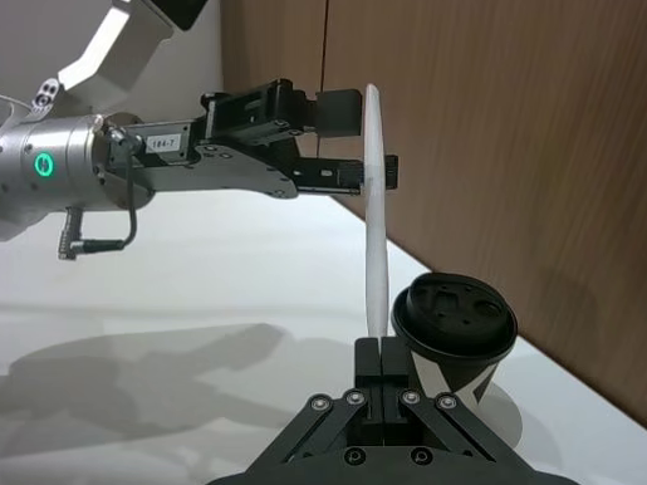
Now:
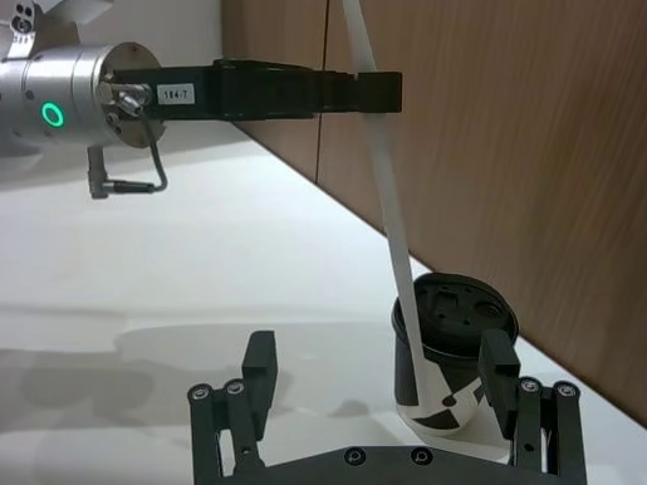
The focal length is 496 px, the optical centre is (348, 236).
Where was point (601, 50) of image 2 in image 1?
[600, 49]
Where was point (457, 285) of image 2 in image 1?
[457, 285]
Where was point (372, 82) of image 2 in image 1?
moved
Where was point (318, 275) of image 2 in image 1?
[318, 275]
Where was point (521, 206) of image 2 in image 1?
[521, 205]
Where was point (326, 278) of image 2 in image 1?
[325, 277]
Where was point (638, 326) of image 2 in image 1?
[638, 325]
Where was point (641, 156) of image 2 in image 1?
[640, 155]
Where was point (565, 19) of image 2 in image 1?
[565, 18]
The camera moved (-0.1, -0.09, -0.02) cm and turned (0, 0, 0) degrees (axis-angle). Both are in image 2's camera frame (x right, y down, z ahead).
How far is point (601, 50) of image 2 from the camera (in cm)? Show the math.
Match in image 1: (600, 49)
Lens distortion: small
With the camera's turn undone = (600, 49) rotated by (0, 0, 0) degrees = (600, 49)
Shift in x = 600 − 601 = -1 px, too small to triangulate
Depth by eye ≈ 36.7 cm
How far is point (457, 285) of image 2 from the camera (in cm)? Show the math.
Match in image 1: (457, 285)
Lens distortion: small
With the camera's turn undone = (457, 285) rotated by (0, 0, 0) degrees = (457, 285)
Shift in x = 457 − 457 = 0 px, too small to triangulate
Depth by eye ≈ 37.3 cm
